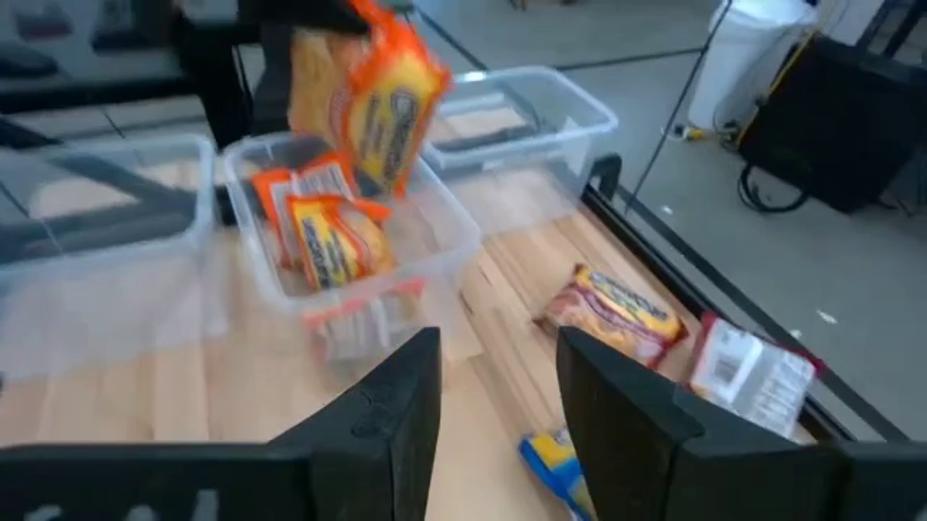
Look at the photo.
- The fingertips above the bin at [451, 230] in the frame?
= no
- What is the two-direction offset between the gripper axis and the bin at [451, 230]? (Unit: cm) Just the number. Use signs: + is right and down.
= [-1.9, 7.2]
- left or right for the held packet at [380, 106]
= left
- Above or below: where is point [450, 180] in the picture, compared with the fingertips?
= above
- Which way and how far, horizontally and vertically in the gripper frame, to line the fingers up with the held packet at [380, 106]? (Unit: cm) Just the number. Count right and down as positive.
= [-6.2, -4.4]
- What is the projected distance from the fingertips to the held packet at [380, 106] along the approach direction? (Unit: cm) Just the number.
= 22.3
